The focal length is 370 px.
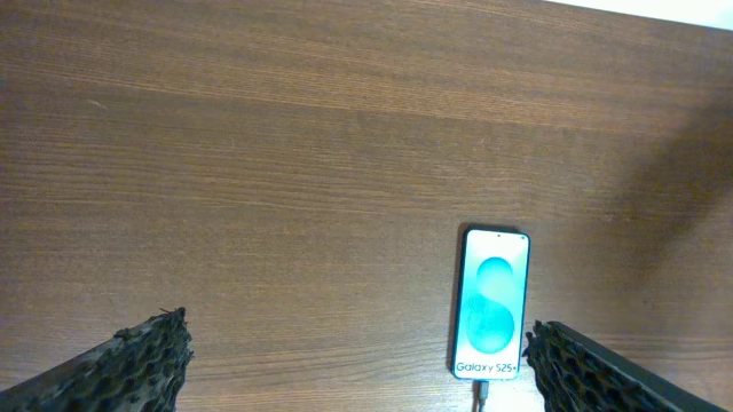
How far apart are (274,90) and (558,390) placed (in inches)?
13.64

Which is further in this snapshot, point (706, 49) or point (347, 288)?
point (706, 49)

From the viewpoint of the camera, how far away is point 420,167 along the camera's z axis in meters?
0.39

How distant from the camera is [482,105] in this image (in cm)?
40.9

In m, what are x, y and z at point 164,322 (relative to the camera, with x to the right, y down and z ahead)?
(-0.047, 0.027, 0.085)

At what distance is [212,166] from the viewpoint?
352mm

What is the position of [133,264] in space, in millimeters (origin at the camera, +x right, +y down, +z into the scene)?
(-212, 53, 335)

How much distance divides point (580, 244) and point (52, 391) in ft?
1.56

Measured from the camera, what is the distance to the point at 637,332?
44.1 centimetres

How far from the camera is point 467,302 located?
39.1 cm

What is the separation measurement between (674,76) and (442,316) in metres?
0.42

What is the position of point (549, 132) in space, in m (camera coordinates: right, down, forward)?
(0.209, -0.086, 0.425)

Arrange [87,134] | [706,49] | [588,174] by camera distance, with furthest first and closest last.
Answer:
[706,49] → [588,174] → [87,134]

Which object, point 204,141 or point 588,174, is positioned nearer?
point 204,141

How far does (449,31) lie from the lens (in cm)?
40.3

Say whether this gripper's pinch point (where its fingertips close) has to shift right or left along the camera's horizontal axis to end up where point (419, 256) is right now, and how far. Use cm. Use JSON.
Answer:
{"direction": "right", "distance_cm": 5.6}

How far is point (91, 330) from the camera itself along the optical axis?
32.7cm

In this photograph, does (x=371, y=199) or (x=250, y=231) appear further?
(x=371, y=199)

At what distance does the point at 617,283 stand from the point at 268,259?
1.321 ft

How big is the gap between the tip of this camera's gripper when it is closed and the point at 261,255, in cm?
28.2

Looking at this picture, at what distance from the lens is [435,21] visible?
401 mm

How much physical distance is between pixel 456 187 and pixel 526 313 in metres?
0.16

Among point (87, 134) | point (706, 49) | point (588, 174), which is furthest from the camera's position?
point (706, 49)

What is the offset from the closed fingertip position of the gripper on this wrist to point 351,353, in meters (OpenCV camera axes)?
(-0.015, 0.113, 0.277)

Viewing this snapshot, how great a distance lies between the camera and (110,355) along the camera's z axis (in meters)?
0.07

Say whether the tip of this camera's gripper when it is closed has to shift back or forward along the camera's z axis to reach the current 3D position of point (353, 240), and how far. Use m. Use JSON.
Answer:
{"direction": "forward", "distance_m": 0.281}

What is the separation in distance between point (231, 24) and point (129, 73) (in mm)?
105
